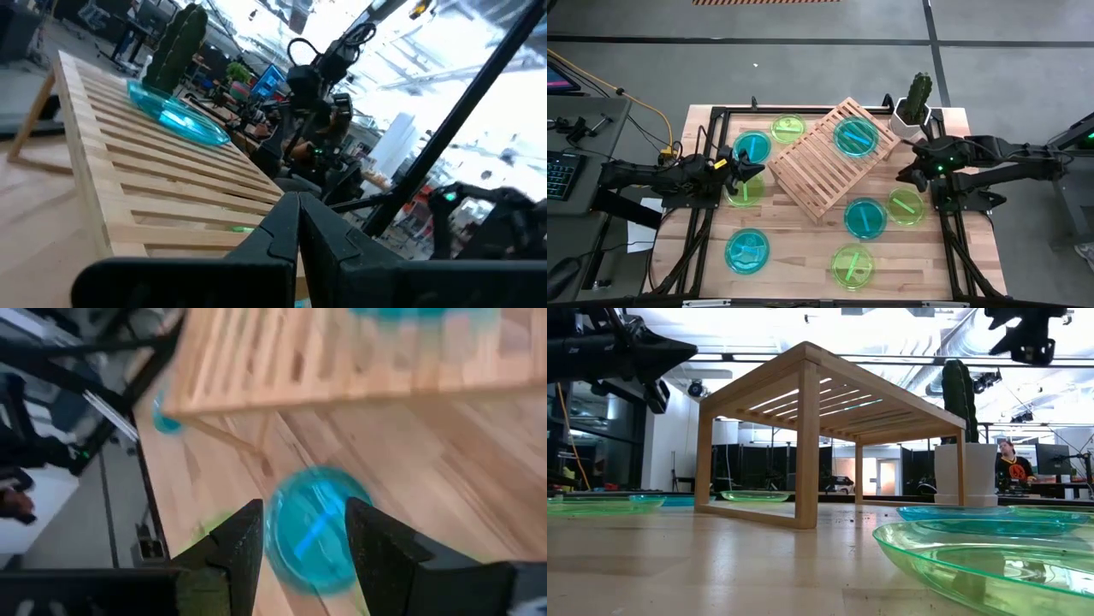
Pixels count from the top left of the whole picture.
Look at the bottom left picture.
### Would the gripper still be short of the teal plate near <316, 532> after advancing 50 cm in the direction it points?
No

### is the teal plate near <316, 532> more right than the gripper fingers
Yes

